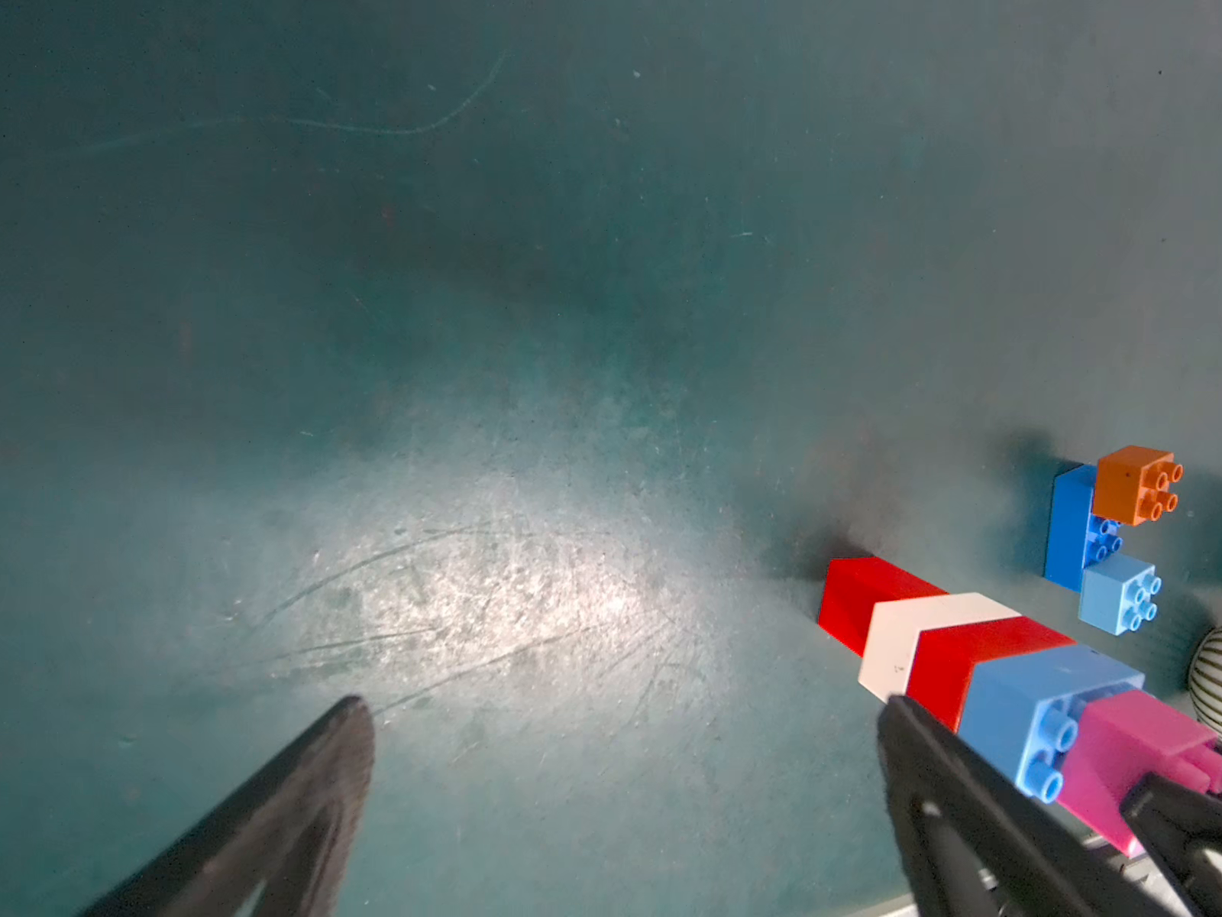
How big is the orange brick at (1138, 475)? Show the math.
Real span ≈ 4.0 cm
Endpoints: (1129, 524), (1144, 447)
Span in the image = √((1144 − 1129)² + (524 − 447)²) = 78 px
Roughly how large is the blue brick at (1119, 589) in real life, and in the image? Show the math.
Real span ≈ 4.2 cm
Endpoints: (1112, 634), (1126, 556)
Span in the image = √((1126 − 1112)² + (634 − 556)²) = 79 px
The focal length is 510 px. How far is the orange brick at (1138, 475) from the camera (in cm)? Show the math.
Distance from the camera = focal length × real span / span in the image = 510 × 4.0 / 78 = 26.2 cm
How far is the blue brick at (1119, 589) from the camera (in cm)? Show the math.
Distance from the camera = focal length × real span / span in the image = 510 × 4.2 / 79 = 27.1 cm
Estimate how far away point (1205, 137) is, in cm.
28.8
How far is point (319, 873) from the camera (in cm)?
8.1
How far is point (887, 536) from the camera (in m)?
0.245
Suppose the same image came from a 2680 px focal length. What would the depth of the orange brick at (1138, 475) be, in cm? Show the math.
Distance from the camera = focal length × real span / span in the image = 2680 × 4.0 / 78 = 137.4 cm
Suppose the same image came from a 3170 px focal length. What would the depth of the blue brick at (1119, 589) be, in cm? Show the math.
Distance from the camera = focal length × real span / span in the image = 3170 × 4.2 / 79 = 168.5 cm
